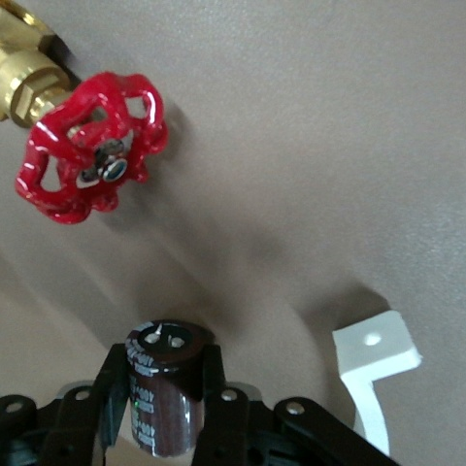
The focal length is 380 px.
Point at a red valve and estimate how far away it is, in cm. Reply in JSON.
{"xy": [91, 152], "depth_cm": 10.0}
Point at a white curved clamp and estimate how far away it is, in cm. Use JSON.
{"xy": [376, 349], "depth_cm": 12.6}
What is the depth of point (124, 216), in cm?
14.9
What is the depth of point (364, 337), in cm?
13.4
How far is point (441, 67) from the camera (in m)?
0.113
